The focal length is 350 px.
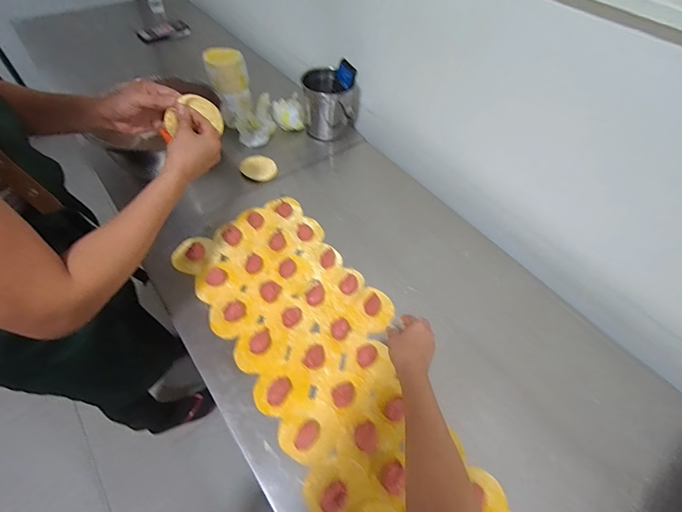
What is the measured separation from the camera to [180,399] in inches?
46.97

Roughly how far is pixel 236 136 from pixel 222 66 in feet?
0.530

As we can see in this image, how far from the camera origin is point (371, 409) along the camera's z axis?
53.0 centimetres

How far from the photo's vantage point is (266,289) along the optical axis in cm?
63.2

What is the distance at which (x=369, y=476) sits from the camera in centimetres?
47.7

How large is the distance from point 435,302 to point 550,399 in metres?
0.299

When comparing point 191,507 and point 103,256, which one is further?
point 191,507

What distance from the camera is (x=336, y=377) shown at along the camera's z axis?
55.5 cm

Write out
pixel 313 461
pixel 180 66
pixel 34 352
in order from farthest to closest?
pixel 180 66 > pixel 34 352 > pixel 313 461

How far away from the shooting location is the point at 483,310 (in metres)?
0.808

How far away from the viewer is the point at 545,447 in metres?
0.610

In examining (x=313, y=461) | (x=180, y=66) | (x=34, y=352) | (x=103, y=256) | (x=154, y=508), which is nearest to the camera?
(x=103, y=256)

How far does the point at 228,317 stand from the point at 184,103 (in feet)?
1.136

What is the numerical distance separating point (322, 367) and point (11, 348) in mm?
450

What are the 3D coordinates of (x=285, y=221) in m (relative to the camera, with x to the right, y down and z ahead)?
(-0.117, -0.073, 0.734)

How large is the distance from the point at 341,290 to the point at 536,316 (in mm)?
429

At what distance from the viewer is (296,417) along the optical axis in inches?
20.35

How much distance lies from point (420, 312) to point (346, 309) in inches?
12.30

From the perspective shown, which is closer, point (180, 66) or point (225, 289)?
point (225, 289)

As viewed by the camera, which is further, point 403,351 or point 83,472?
point 83,472

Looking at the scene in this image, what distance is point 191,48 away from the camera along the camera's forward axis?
123.7 centimetres

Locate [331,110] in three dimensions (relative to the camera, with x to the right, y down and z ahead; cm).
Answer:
(-2.4, -35.8, 86.4)

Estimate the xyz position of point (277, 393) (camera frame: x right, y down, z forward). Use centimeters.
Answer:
(-9.4, 20.5, 52.6)
